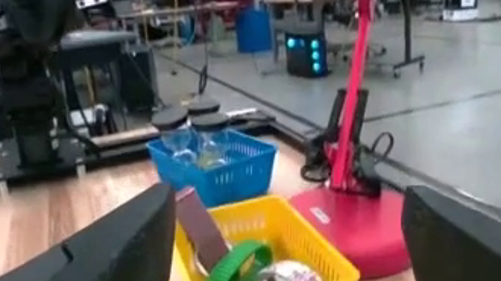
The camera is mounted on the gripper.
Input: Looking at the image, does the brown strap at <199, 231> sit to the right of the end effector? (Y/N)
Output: N.
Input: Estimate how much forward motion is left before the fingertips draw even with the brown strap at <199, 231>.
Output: Approx. 268 mm.
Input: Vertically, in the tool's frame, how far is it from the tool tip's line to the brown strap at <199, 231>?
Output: 183 mm down.
